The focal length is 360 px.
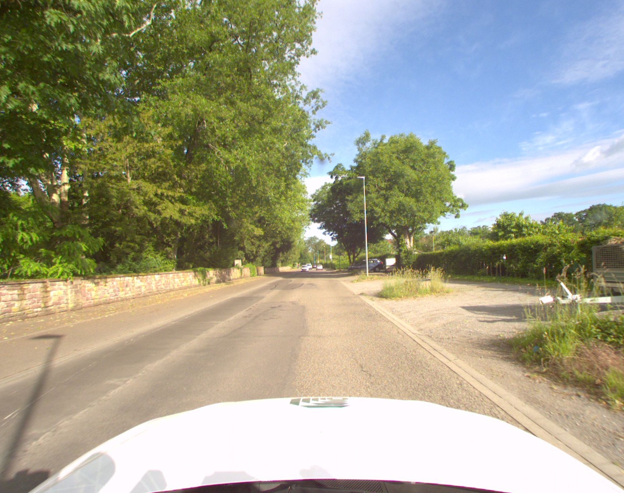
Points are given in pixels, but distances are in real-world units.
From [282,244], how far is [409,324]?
2270 inches

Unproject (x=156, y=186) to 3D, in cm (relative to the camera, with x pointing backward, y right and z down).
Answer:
(-2123, -910, -347)

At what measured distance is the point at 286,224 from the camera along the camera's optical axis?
5594 cm

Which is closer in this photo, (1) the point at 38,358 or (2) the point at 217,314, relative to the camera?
(1) the point at 38,358

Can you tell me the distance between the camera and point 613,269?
700 centimetres

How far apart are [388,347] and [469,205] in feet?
133

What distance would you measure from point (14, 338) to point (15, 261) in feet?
22.0

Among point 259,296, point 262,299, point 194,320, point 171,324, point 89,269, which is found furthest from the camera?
point 259,296

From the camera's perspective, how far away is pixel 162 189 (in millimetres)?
22374

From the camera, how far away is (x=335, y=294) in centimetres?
1730

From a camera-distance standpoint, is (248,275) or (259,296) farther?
(248,275)

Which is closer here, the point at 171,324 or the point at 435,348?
the point at 435,348

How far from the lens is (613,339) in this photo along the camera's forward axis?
174 inches

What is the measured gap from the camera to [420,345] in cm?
632

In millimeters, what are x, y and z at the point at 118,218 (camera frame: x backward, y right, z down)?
(-20569, -11017, -1547)

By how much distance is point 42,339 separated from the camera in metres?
7.57

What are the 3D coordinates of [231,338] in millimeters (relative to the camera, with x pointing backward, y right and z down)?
(-7391, -1681, 1890)

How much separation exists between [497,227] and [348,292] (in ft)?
34.5

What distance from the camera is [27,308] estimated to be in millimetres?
11035

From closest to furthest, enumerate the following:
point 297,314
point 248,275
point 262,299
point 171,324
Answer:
point 171,324
point 297,314
point 262,299
point 248,275

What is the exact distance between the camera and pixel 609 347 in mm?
4299

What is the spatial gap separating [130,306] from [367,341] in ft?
35.7

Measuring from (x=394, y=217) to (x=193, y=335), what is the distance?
84.2ft
